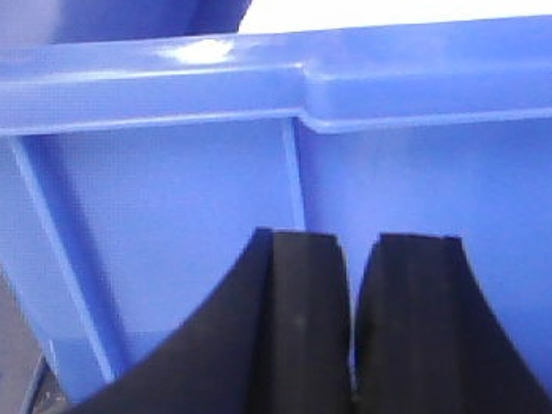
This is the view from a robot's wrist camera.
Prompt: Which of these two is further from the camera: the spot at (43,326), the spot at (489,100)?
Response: The spot at (43,326)

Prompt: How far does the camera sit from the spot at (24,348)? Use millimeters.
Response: About 346mm

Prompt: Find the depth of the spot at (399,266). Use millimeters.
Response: About 104mm

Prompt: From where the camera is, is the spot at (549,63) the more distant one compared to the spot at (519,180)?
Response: No

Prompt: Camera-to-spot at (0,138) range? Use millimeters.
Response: About 200mm

